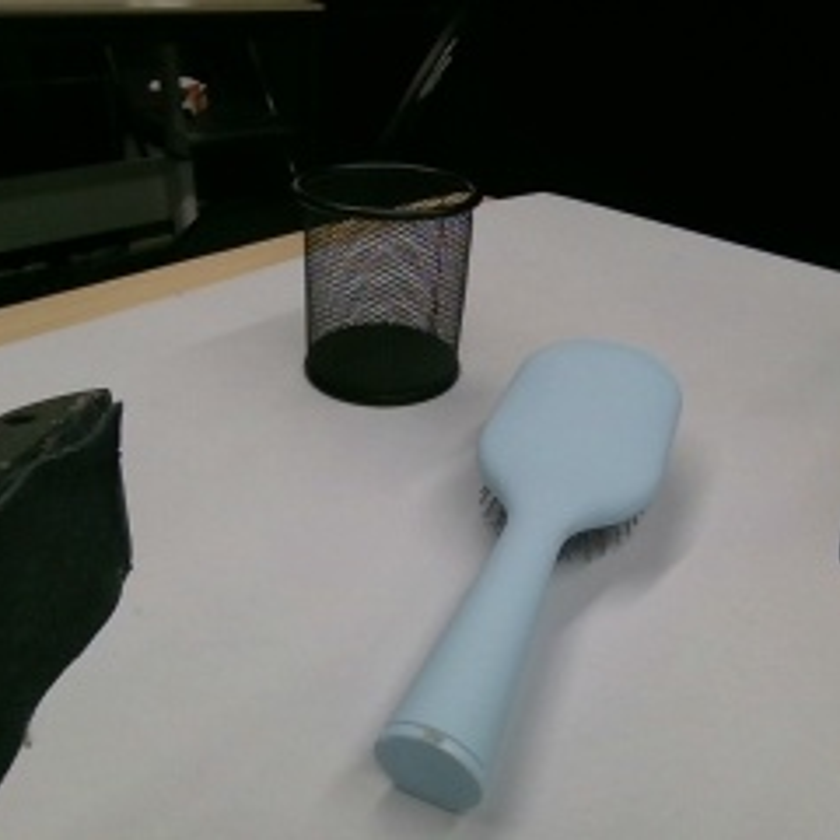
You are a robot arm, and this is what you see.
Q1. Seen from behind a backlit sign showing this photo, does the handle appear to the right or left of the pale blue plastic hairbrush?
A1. right

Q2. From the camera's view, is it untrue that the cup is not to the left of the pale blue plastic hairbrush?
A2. yes

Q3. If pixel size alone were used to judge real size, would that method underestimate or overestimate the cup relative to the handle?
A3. underestimate

